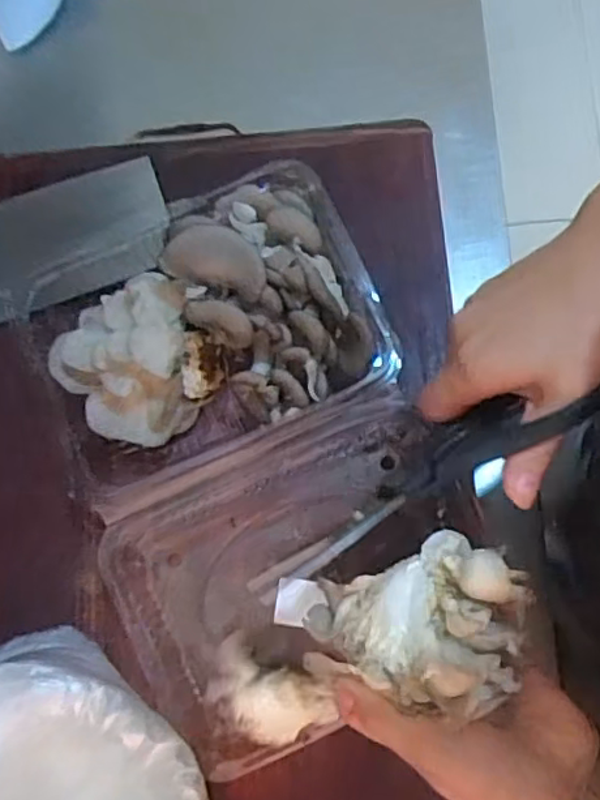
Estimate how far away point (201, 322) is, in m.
0.44
